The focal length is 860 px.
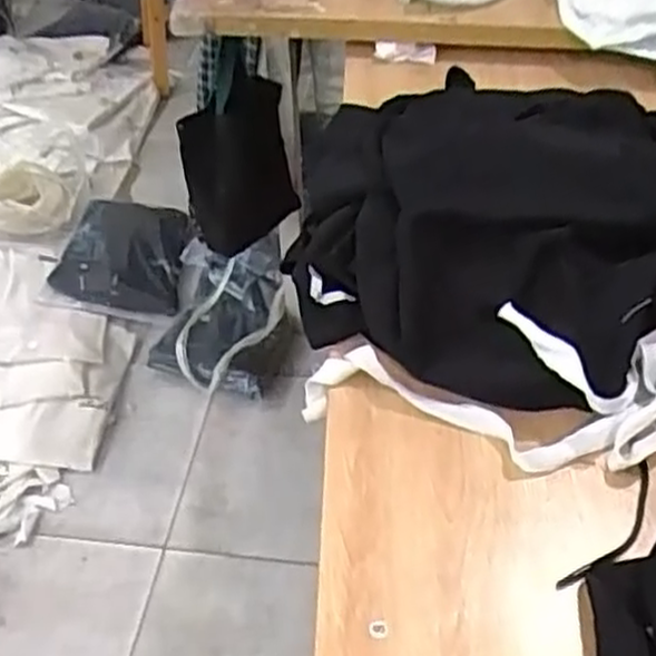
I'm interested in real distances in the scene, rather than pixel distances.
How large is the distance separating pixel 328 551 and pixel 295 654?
0.776 meters

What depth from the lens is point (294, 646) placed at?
50.10 inches

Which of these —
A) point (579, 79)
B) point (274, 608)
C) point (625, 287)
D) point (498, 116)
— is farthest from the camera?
point (274, 608)

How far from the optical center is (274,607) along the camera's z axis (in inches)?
52.03

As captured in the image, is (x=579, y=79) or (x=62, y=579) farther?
(x=62, y=579)

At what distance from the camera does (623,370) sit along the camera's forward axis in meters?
0.617

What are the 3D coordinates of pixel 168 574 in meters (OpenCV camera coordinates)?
(-0.255, 0.395, 1.377)

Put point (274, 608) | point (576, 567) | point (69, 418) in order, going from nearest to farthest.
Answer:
point (576, 567) → point (274, 608) → point (69, 418)

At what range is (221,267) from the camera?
1805 mm

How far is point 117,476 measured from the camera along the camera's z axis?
1.521 meters

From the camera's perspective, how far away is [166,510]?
1.456 metres

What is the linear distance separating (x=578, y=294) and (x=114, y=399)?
1.147 metres

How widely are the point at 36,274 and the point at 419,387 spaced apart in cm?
125.7

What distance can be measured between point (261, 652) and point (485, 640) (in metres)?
0.822

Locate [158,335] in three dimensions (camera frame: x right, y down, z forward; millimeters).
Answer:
(-340, 16, 1723)

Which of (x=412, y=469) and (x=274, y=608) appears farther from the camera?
(x=274, y=608)

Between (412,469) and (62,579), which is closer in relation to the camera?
(412,469)

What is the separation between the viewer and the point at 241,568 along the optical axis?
137.5 centimetres

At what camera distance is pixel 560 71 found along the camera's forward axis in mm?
1065

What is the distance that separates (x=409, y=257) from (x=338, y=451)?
6.60 inches

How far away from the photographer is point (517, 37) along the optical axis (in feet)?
3.437

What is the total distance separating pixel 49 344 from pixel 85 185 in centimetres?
65.4

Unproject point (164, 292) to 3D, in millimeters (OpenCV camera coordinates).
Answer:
(-329, -72, 1723)
